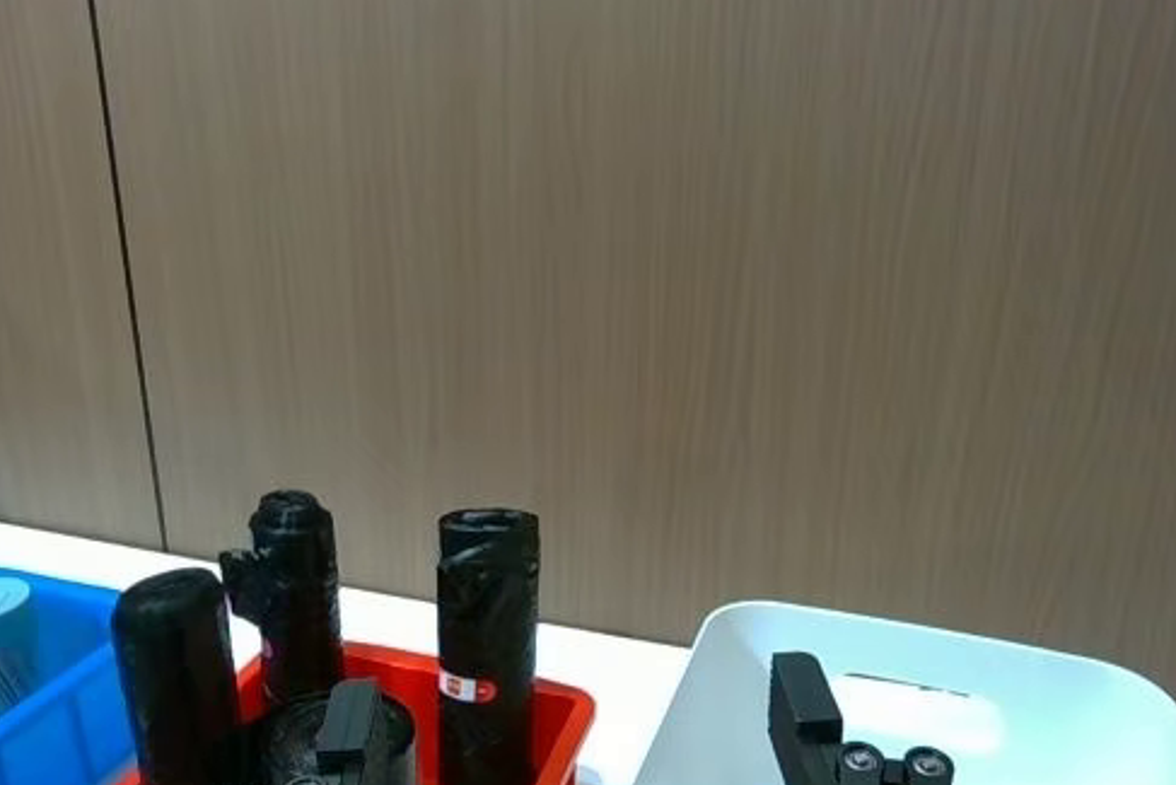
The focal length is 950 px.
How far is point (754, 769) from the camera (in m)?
0.473
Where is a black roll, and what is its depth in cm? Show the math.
Pixel: (488, 571)
Edge pixels: (440, 685), (532, 685)
Size in pixels = 532 - 440 = 92 px
Actual size ≈ 4.1 cm
Distance from the camera = focal length · actual size / size in pixels = 950 · 4.1 / 92 = 42.3 cm
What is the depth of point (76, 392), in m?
0.724
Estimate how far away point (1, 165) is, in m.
0.684
